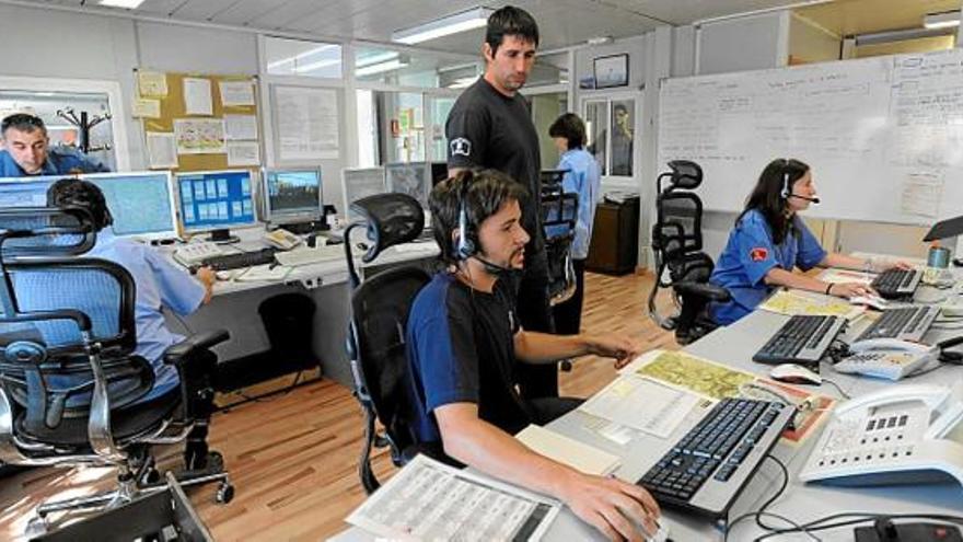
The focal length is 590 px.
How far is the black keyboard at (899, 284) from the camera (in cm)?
223.4
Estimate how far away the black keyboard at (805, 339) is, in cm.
161.4
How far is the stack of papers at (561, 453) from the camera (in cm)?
104.6
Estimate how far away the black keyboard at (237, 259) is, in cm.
293.4
